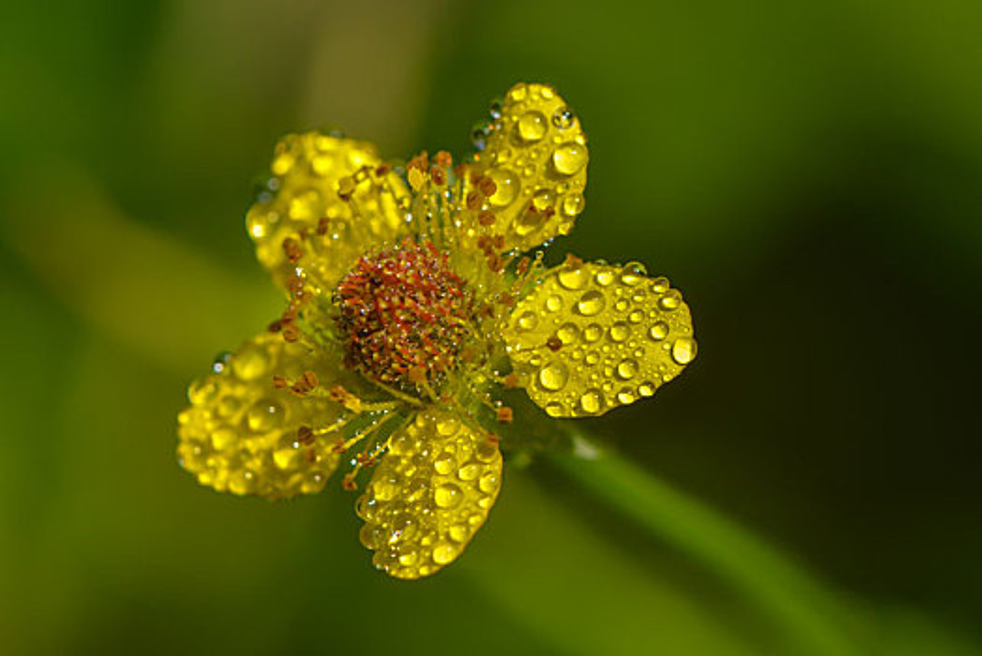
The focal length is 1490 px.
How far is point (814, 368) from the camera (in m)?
0.053
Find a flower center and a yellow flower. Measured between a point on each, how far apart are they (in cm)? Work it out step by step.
Flower center: pixel (403, 315), depth: about 4.0 cm
Yellow flower: pixel (426, 328), depth: about 4.1 cm
Gap across the image: about 0.1 cm
Depth gap = 4.1 - 4.0 = 0.1 cm
Distance = sqrt(gap across the image^2 + depth gap^2) = sqrt(0.1^2 + 0.1^2) = 0.1 cm
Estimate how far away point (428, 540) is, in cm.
3.8
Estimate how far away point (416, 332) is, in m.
0.040
